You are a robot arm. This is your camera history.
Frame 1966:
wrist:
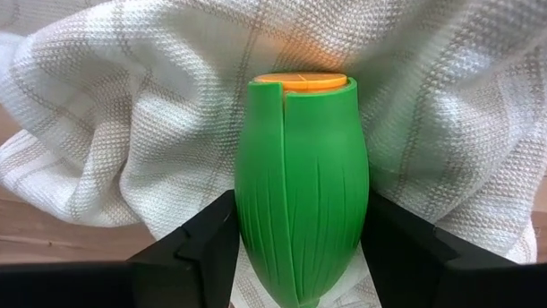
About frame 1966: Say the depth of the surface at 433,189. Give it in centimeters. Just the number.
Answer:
8.3
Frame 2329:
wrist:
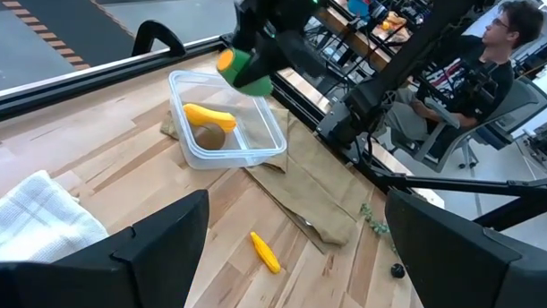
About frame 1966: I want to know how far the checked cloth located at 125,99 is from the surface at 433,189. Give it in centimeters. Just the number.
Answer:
10.6
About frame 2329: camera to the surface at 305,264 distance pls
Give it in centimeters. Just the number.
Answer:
44.8
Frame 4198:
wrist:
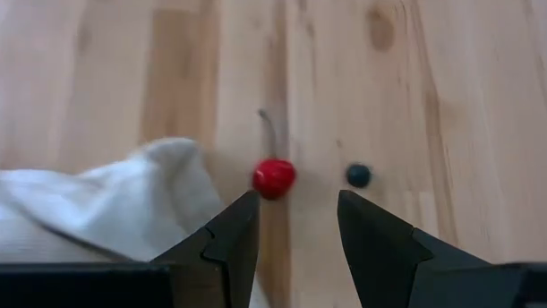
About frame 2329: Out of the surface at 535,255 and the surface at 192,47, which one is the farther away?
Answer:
surface at 192,47
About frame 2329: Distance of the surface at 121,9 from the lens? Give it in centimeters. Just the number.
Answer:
206.2
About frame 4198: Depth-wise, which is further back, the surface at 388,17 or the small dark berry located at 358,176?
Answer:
surface at 388,17
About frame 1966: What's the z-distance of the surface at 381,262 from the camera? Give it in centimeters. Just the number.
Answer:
8.6
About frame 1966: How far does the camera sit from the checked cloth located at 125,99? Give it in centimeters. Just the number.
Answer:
10.4
